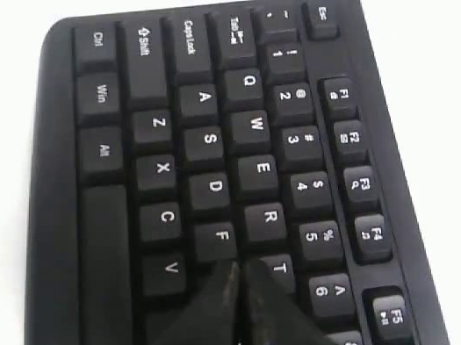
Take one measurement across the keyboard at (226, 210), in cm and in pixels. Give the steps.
Actual size: about 14.4 cm
Opposite edges: (30, 210), (414, 210)
Size in pixels = 414 - 30 = 384 px
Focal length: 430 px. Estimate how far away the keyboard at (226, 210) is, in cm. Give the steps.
Depth = focal length * actual size / size in pixels = 430 * 14.4 / 384 = 16.1 cm
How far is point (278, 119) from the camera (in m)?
0.17
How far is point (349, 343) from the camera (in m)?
0.15
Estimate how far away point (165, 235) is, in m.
0.16
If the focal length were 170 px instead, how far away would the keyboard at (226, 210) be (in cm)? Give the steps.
Depth = focal length * actual size / size in pixels = 170 * 14.4 / 384 = 6.4 cm
